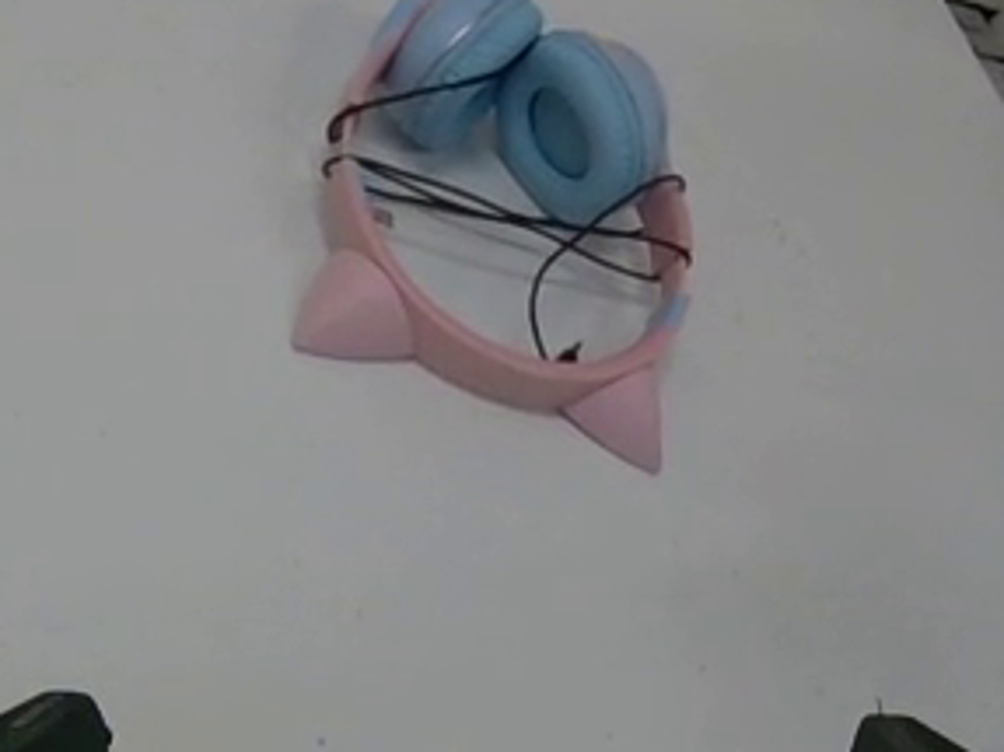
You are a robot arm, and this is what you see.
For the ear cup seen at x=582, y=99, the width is 78 millimetres.
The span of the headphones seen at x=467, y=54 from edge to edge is 179 millimetres.
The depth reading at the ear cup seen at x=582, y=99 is 607 millimetres.
